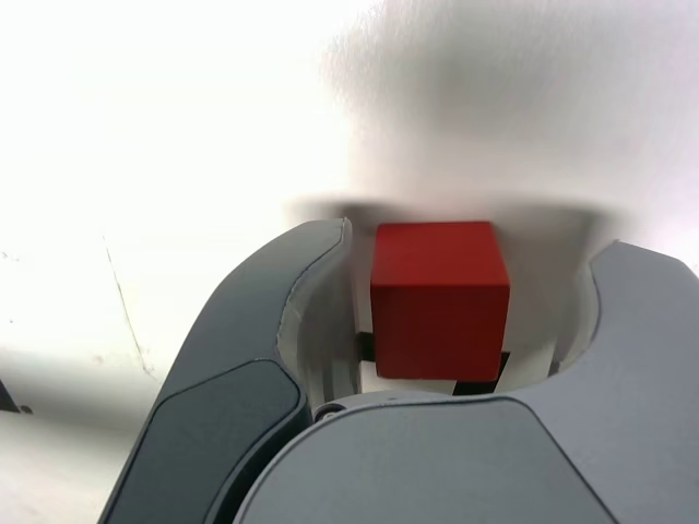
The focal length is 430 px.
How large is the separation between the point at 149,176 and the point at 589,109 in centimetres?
15.2

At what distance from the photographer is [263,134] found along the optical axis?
0.145 metres

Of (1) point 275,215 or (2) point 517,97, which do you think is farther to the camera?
(1) point 275,215

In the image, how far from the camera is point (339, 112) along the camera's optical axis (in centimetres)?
13.8

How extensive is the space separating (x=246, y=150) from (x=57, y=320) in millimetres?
142

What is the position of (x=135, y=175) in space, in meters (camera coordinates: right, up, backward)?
(-0.079, 0.033, -0.160)

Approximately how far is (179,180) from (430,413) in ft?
0.440

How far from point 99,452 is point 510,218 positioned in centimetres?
29.0

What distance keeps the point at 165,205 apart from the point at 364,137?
0.083 meters

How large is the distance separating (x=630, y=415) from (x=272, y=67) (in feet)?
0.418

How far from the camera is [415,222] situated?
15.6 centimetres

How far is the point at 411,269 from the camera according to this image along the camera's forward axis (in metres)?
0.127

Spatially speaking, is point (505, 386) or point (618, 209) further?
point (505, 386)

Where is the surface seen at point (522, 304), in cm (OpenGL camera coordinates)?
(7.1, -1.7, -17.0)

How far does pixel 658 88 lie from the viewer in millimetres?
123

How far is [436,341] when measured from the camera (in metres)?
0.127

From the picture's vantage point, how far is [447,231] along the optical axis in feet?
0.484

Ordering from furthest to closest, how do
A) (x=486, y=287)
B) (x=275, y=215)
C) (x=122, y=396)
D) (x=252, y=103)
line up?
(x=122, y=396) > (x=275, y=215) > (x=252, y=103) > (x=486, y=287)

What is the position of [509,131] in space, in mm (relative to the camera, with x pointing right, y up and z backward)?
(52, 42, -135)

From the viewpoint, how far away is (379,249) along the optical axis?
13.9cm

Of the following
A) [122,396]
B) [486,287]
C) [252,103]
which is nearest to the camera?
[486,287]

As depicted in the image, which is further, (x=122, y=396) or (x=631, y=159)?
(x=122, y=396)

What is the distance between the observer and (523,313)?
6.82 inches
